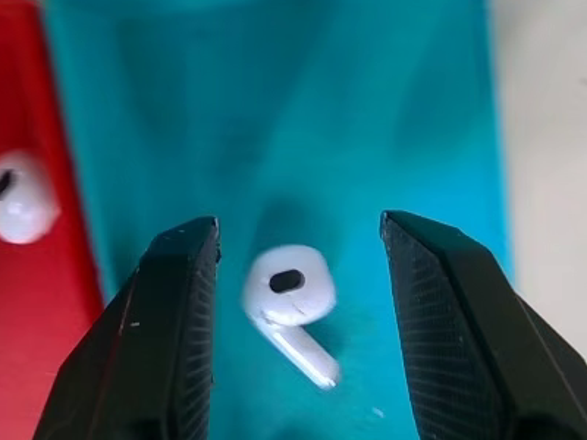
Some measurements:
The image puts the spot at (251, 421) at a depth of 13.0 cm.
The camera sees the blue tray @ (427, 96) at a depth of 11.5 cm.
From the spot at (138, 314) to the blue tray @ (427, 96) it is 7.4 cm.
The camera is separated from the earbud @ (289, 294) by 11.2 cm.
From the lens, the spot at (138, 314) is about 6.9 cm away.
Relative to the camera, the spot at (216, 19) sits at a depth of 10.9 cm.
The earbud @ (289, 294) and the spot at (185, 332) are 4.6 cm apart.
